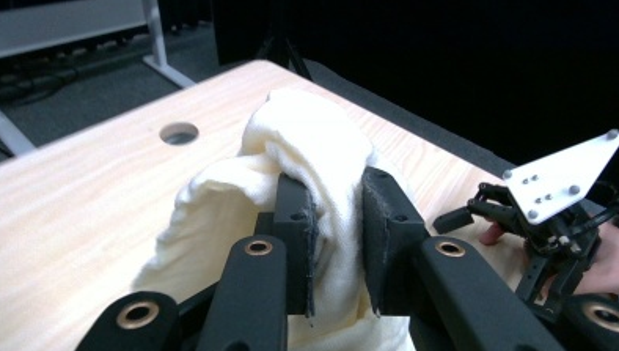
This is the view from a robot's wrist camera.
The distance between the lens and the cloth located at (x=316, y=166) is 95 millimetres.
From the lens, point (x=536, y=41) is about 674 millimetres away.
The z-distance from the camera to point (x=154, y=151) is 422 millimetres.
